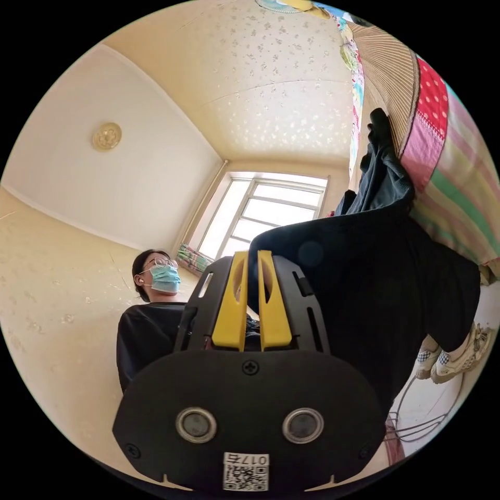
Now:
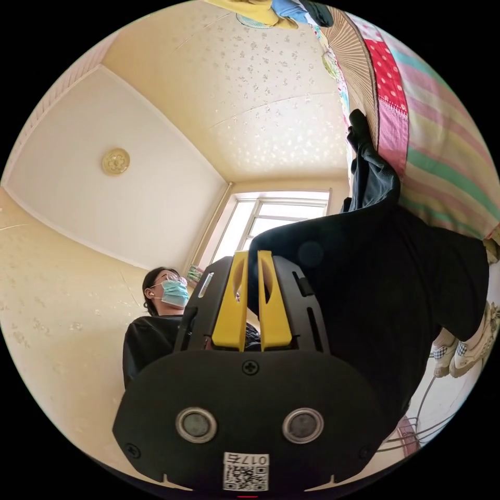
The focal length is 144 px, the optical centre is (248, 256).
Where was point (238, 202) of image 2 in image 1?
[233, 181]
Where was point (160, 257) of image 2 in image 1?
[149, 236]
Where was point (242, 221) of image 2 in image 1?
[236, 201]
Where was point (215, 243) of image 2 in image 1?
[207, 222]
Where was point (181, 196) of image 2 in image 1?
[173, 172]
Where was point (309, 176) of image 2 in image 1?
[308, 161]
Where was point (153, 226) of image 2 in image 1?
[143, 203]
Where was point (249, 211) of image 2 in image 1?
[243, 190]
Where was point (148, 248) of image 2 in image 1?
[137, 226]
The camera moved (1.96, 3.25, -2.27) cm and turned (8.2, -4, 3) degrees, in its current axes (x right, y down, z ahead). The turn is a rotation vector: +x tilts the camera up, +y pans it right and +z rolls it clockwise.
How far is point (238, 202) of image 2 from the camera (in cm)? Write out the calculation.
Same point in image 1: (233, 181)
Lens distortion: too large to triangulate
Depth by eye: about 298.8 cm
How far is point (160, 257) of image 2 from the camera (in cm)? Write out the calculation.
Same point in image 1: (149, 236)
Lens distortion: too large to triangulate
Depth by eye: about 227.9 cm
